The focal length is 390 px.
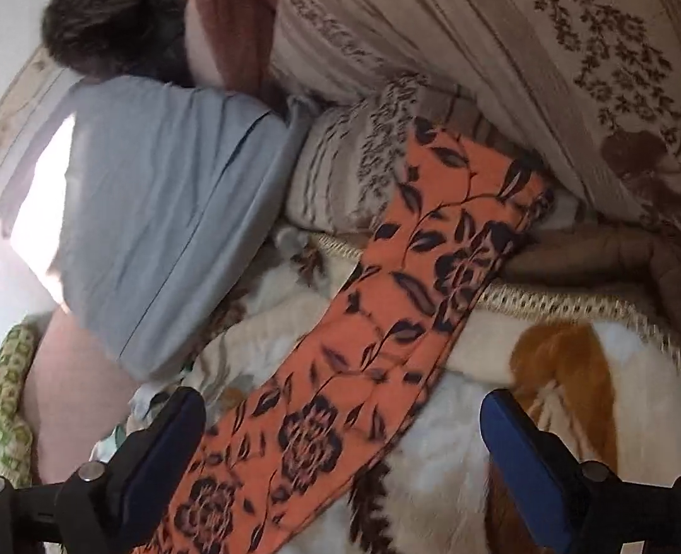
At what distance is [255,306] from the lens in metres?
0.417

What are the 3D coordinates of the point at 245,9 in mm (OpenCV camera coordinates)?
(-125, -353, 411)

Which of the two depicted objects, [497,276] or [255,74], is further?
[255,74]

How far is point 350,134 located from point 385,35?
128 mm

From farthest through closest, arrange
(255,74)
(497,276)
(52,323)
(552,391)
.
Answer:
(52,323)
(255,74)
(497,276)
(552,391)

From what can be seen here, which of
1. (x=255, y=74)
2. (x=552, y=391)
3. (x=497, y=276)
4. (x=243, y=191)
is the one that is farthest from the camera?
(x=255, y=74)

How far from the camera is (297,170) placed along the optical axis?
40.8 centimetres

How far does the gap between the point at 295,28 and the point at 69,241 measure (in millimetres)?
386

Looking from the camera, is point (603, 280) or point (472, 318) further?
point (472, 318)

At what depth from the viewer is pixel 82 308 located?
0.399m

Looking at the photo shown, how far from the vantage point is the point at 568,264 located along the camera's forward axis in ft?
0.641

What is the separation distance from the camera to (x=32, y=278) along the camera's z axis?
66.0 centimetres

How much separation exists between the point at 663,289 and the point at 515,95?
5.32 inches

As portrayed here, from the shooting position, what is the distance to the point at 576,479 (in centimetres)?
6.5

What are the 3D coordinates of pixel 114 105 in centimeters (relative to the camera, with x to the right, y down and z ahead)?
(-34.7, -26.4, 48.0)

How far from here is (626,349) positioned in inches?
5.50

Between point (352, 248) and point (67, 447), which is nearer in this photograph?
point (352, 248)

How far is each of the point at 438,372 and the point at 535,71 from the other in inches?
7.38

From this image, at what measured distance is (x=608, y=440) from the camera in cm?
12.6

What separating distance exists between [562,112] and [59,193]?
1.995ft

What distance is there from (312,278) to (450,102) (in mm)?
216

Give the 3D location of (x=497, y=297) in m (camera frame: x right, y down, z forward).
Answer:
(0.095, 0.012, 0.220)

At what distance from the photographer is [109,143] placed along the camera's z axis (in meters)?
0.455
